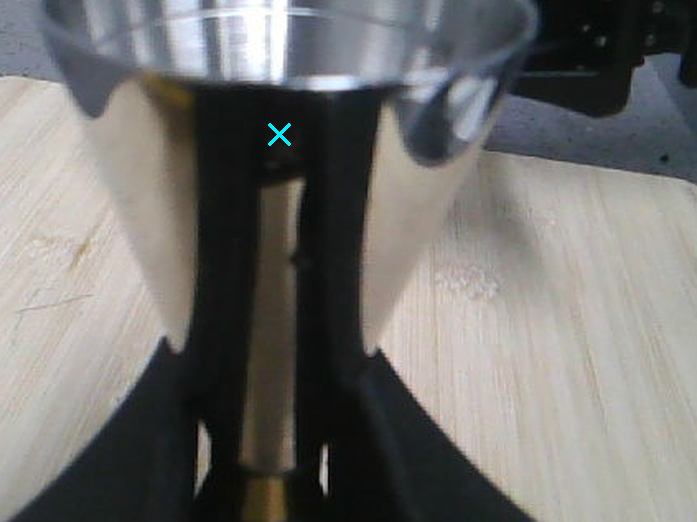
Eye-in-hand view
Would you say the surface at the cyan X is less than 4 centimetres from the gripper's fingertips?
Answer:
nope
